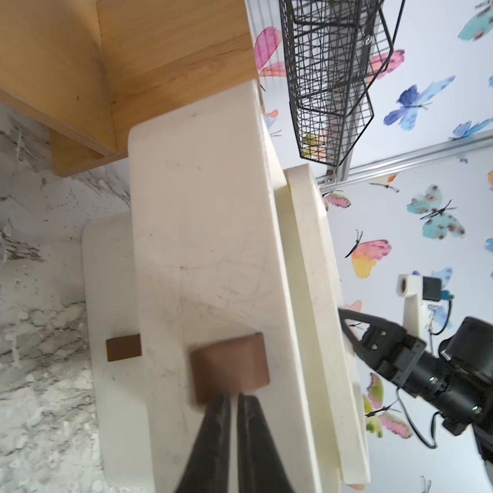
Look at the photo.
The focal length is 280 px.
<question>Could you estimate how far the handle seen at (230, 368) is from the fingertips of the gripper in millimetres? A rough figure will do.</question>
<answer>Estimated at 13 mm.</answer>
